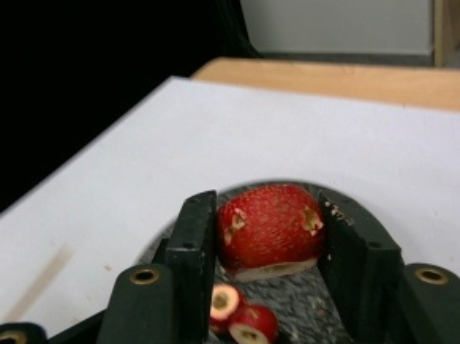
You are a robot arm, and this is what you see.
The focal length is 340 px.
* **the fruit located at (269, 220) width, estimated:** 2.7 centimetres.
